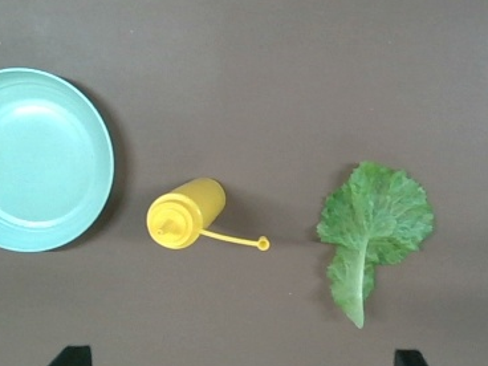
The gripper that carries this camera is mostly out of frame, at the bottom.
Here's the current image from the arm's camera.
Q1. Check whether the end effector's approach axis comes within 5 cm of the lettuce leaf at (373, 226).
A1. No

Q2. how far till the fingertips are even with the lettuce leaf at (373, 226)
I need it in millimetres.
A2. ~380 mm

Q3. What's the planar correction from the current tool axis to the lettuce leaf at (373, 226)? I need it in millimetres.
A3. Right 112 mm, down 39 mm

